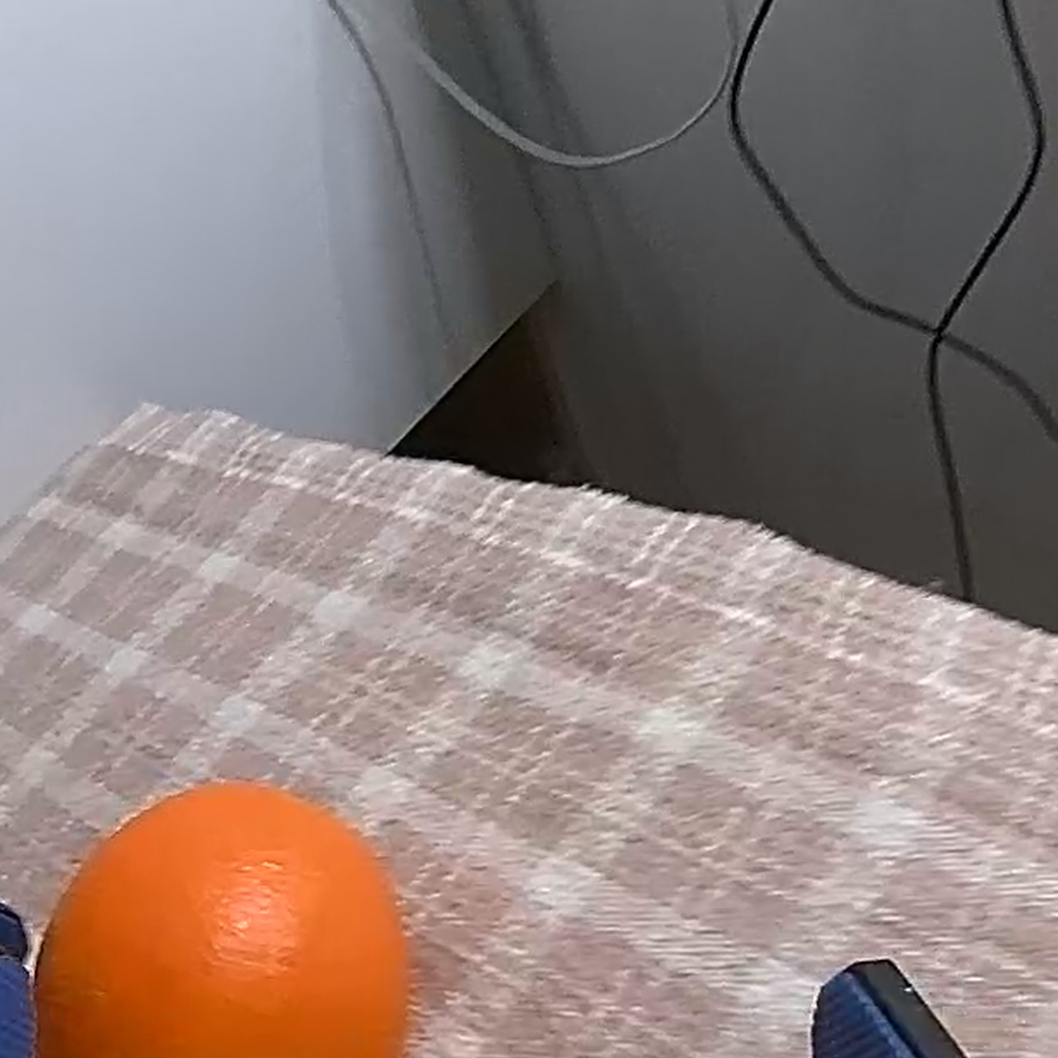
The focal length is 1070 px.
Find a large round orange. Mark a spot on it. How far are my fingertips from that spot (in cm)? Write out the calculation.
Where the fingertips would meet: pixel (421, 966), depth ≈ 12.9 cm
Large round orange: pixel (217, 983), depth ≈ 14.9 cm
Forward = object depth − fingertip depth = 14.9 − 12.9 = 2.0 cm
Right of the fingertips ≈ -2.9 cm
Down from the fingertips ≈ 0.9 cm
Distance = √(forward² + right² + down²) = √(2.0² + (-2.9)² + 0.9²) = 3.6 cm
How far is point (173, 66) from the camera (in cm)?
37.2
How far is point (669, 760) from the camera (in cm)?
20.8
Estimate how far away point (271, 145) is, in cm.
42.2
